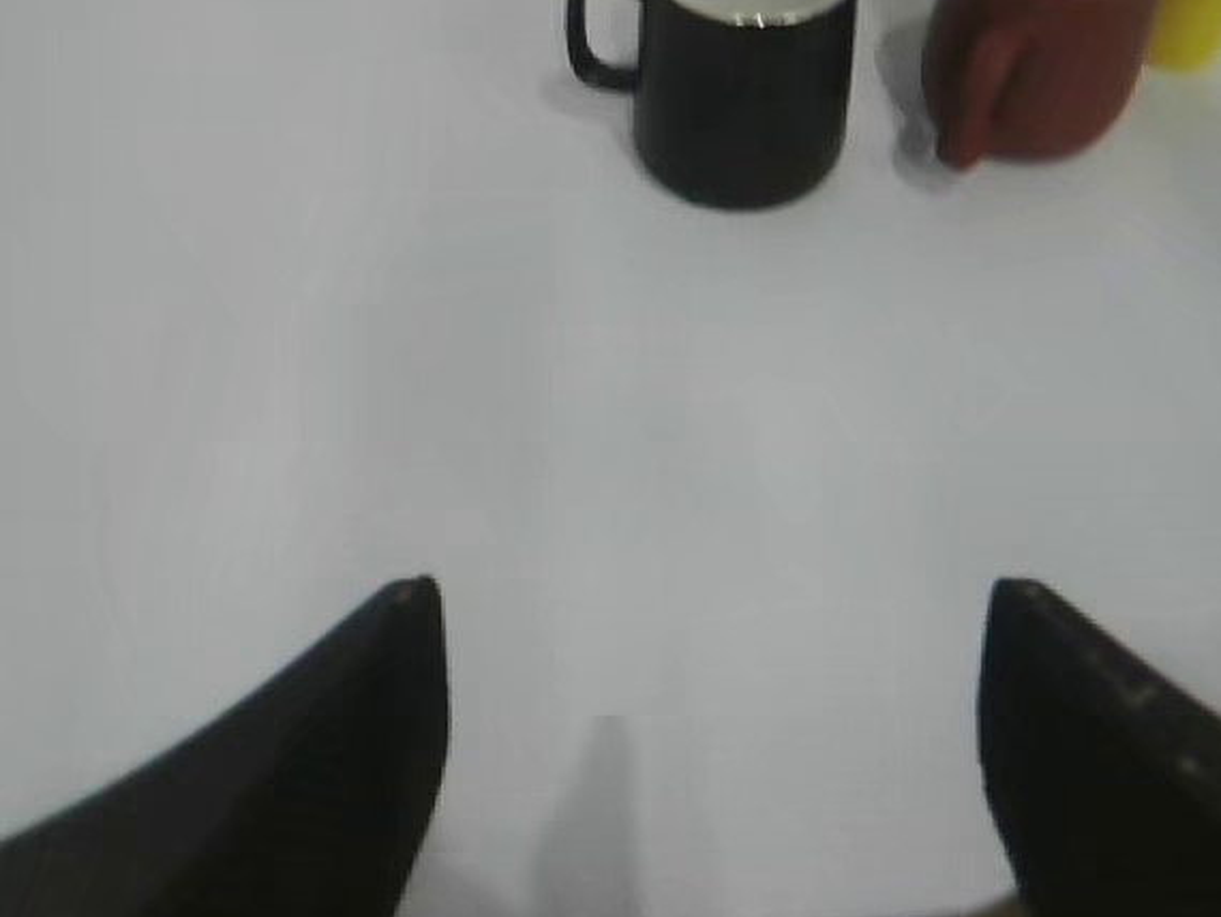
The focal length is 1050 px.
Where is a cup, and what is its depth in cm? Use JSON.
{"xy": [740, 80], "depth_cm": 39.9}
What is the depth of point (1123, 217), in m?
0.433
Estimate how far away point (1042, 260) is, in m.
0.415
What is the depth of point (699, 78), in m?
0.402
